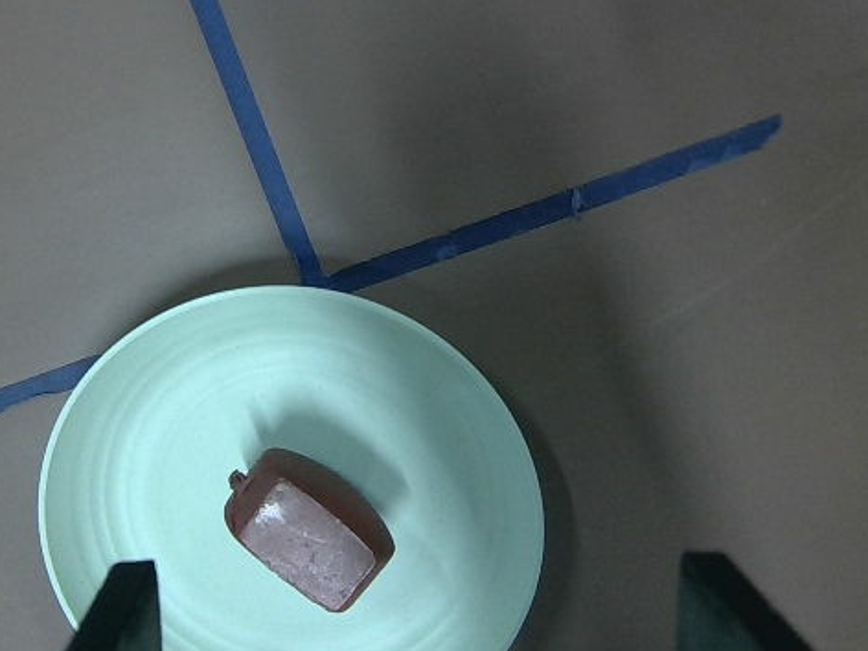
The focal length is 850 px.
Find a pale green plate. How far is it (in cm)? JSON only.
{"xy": [151, 456], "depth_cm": 35.3}
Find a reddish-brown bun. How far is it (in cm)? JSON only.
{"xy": [308, 530], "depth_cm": 31.0}
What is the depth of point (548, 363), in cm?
34.0
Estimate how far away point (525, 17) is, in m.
0.315
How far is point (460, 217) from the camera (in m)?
0.331
